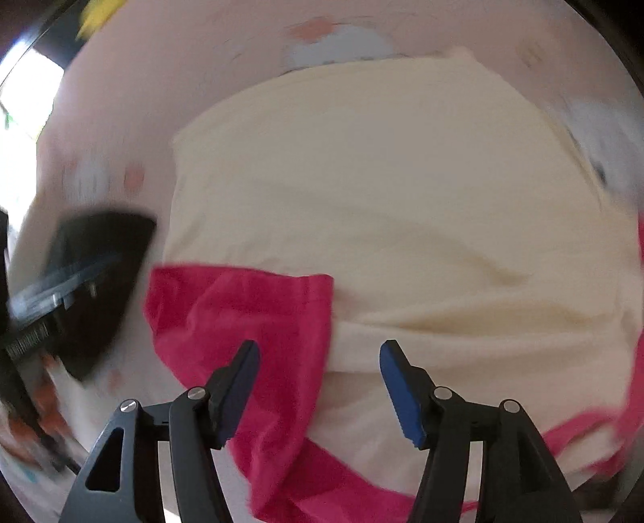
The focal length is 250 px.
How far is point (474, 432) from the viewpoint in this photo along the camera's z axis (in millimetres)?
56
